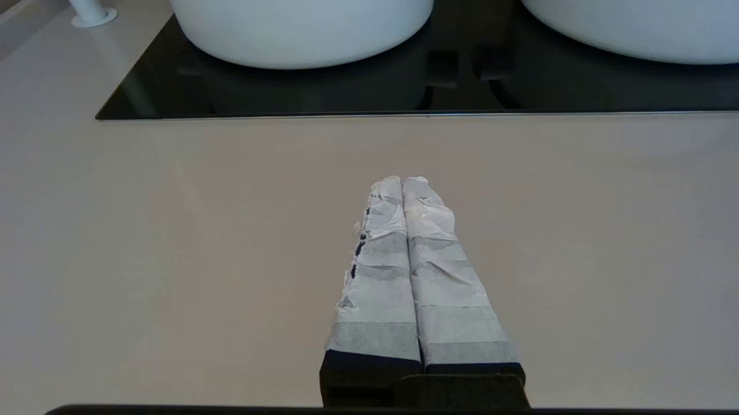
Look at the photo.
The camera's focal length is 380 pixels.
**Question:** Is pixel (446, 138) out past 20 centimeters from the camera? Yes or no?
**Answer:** yes

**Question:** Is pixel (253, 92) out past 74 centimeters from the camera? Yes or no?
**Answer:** no

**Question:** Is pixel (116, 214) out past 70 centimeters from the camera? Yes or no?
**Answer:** no

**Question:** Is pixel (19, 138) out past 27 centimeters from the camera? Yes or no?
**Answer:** yes

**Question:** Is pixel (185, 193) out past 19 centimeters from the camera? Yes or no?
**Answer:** yes

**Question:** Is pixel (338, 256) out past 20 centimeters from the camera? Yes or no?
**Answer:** yes

